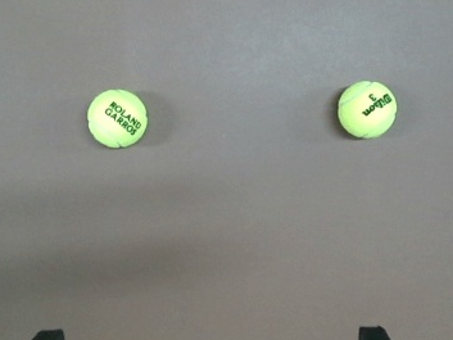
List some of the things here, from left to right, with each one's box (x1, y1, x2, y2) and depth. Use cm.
yellow tennis ball: [87, 90, 148, 148], 55.6 cm
yellow tennis ball: [338, 81, 397, 139], 57.0 cm

